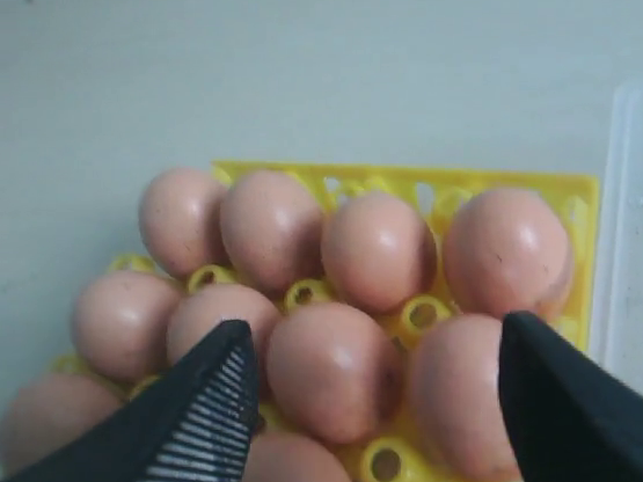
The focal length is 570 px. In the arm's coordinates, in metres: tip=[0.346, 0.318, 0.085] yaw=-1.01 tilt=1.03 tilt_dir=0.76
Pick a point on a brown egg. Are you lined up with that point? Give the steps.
Brown egg: at (333, 365)
Going straight down, the gripper lands at: (422, 415)
Gap right in the picture ~ -0.025 m
Gap up in the picture ~ 0.016 m
Picture right, in the arm's axes = (cos(yaw), sin(yaw)) = (cos(-1.01), sin(-1.01)) = (0.532, -0.847)
Picture up, in the arm's axes = (-sin(yaw), cos(yaw)) = (0.847, 0.532)
Move = gap right * picture right + gap up * picture up = -0.025 * (0.532, -0.847) + 0.016 * (0.847, 0.532) = (0.000, 0.030) m
Target = tip + move = (0.346, 0.318) + (0.000, 0.030) = (0.346, 0.348) m
Distance to move = sqrt(0.000**2 + 0.030**2) = 0.030 m
Lined up (within 0.02 m)? 0.030 >= 0.02, so no
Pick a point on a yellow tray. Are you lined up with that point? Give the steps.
Yellow tray: at (389, 467)
Going straight down, the gripper lands at: (422, 415)
Gap right in the picture ~ -0.014 m
Gap up in the picture ~ -0.008 m
Picture right, in the arm's axes = (cos(yaw), sin(yaw)) = (cos(-1.01), sin(-1.01)) = (0.532, -0.847)
Picture up, in the arm's axes = (-sin(yaw), cos(yaw)) = (0.847, 0.532)
Move = gap right * picture right + gap up * picture up = -0.014 * (0.532, -0.847) + (-0.008) * (0.847, 0.532) = (-0.014, 0.008) m
Target = tip + move = (0.346, 0.318) + (-0.014, 0.008) = (0.332, 0.326) m
Distance to move = sqrt((-0.014)**2 + 0.008**2) = 0.016 m
Lined up (within 0.02 m)? 0.016 < 0.02, so yes
